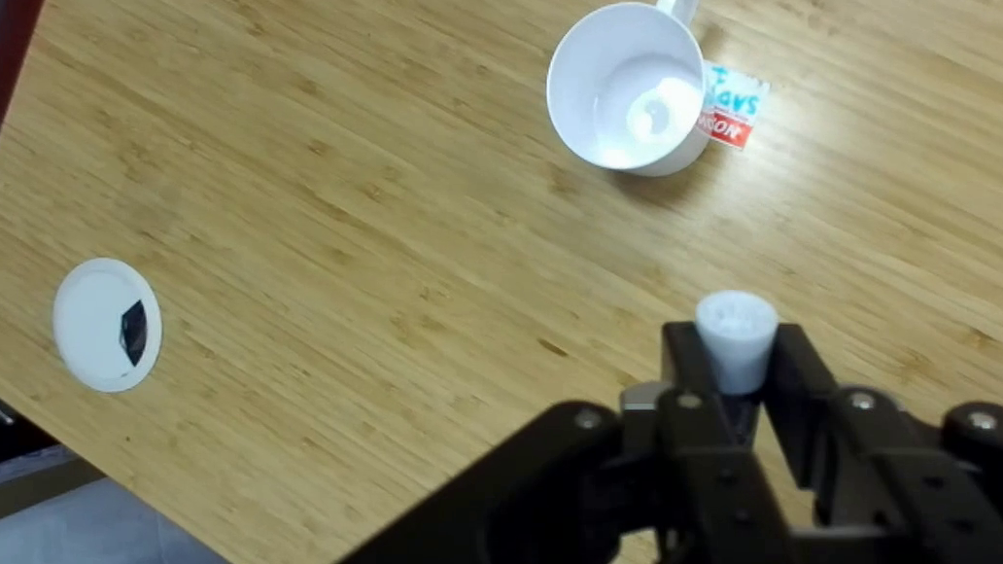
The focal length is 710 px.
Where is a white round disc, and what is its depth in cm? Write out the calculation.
Position in the image: (105, 326)
Edges: (106, 258), (106, 392)
Size in pixels = 392 − 258 = 134 px
Physical size ≈ 9.3 cm
Distance = focal length × physical size / size in pixels = 710 × 9.3 / 134 = 49.3 cm
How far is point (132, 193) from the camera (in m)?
0.486
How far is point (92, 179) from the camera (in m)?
0.494
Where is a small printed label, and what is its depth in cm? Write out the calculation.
Position in the image: (733, 106)
Edges: (715, 139), (740, 72)
Size in pixels = √((740 − 715)² + (139 − 72)²) = 72 px
Physical size ≈ 3.8 cm
Distance = focal length × physical size / size in pixels = 710 × 3.8 / 72 = 37.5 cm
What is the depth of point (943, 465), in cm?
10.2
